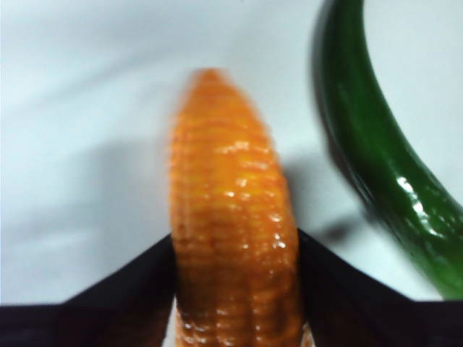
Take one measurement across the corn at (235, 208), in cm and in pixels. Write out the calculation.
Actual size ≈ 4.1 cm
Endpoints: (169, 211), (291, 206)
Size in pixels = √((291 - 169)² + (211 - 206)²) = 122 px
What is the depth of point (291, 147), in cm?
14.4
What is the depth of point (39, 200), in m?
0.140
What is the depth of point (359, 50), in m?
0.134
